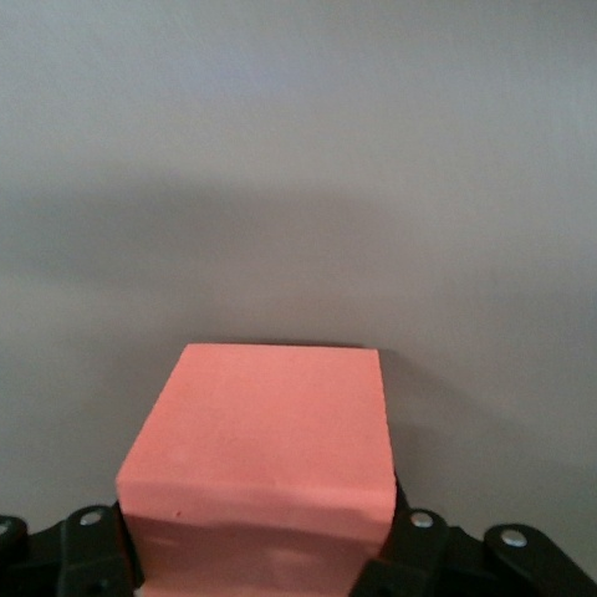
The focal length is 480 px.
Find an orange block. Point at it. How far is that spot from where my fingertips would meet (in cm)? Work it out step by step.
Where the fingertips would meet: pixel (273, 486), depth: about 16.4 cm
Orange block: pixel (256, 490), depth: about 10.5 cm
Forward = object depth - fingertip depth = 10.5 - 16.4 = -5.9 cm
Right of the fingertips: about 0.0 cm
Down from the fingertips: about -2.2 cm
Distance = sqrt(forward^2 + right^2 + down^2) = sqrt((-5.9)^2 + 0.0^2 + (-2.2)^2) = 6.3 cm
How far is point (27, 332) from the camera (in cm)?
17.9
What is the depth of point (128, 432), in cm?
18.7
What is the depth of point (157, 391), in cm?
17.9
